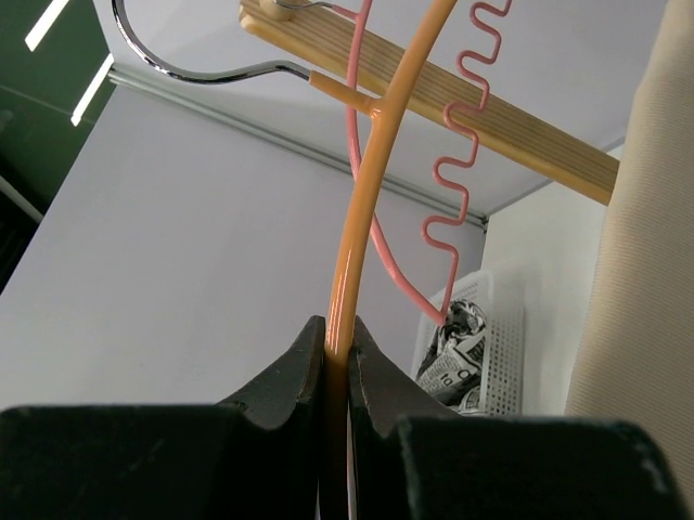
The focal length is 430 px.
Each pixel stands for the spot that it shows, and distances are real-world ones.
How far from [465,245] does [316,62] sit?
0.843m

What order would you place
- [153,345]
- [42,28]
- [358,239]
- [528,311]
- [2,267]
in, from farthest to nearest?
[2,267] > [42,28] > [153,345] > [528,311] > [358,239]

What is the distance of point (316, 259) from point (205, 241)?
0.810 feet

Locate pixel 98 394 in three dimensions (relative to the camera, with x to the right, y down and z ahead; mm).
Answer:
(-473, 250, 800)

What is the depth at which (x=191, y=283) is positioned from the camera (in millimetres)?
893

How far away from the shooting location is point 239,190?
96.6 cm

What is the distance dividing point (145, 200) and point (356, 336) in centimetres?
91.3

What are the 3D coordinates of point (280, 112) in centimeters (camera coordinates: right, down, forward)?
(-14.5, -33.1, 92.4)

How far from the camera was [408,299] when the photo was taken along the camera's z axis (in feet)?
3.383

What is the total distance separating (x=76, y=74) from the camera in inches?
86.68

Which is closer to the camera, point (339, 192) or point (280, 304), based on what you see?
point (280, 304)

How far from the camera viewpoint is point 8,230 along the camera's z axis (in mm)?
2584

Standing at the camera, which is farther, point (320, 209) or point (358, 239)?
point (320, 209)

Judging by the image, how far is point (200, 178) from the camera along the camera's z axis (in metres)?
0.948

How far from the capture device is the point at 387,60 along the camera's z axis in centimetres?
35.4

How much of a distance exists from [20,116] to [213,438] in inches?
107.90

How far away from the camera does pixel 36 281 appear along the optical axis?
0.812 m

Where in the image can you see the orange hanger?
(367,184)
